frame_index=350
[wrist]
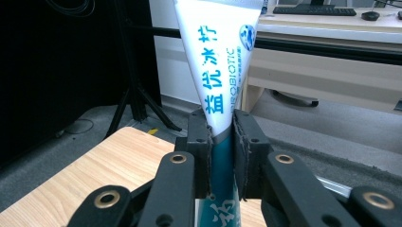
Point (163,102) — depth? Around 180.0 centimetres.
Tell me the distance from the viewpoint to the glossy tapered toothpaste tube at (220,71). Around 9.1 centimetres.
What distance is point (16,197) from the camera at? Around 108.1 centimetres.
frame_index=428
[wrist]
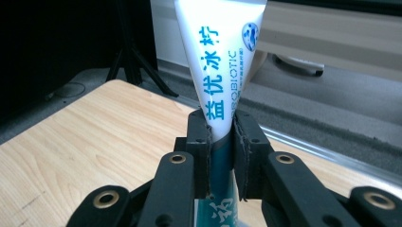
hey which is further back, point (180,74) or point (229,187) Point (180,74).
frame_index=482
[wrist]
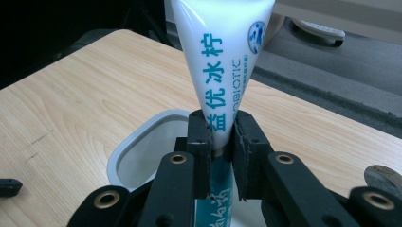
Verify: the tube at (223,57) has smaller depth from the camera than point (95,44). Yes.
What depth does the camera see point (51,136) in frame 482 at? Around 28.3 centimetres.
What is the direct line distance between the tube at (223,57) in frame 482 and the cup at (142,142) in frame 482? Around 10.7 centimetres.
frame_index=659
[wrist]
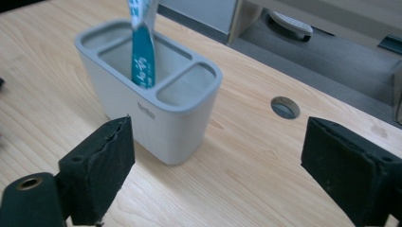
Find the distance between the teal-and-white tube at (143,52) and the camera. Around 20.5 centimetres.
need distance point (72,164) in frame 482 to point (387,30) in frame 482 Around 131.1 centimetres.
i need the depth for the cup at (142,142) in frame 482 Around 15.8 centimetres.
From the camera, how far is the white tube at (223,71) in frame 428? Around 8.8 centimetres.
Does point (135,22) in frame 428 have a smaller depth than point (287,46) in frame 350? No.
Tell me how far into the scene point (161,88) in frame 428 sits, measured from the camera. Around 142.8 centimetres.
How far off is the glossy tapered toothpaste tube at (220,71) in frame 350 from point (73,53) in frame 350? Around 146.7 centimetres.
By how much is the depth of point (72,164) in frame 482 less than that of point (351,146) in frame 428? 85.2 centimetres.
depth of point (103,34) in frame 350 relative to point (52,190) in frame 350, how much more Around 95.4 centimetres.
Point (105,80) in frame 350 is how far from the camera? Around 153.4 centimetres.
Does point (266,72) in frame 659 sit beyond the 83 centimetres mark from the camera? No.
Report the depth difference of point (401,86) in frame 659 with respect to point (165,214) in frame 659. Around 118.3 centimetres.
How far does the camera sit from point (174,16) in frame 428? Around 138.7 centimetres.
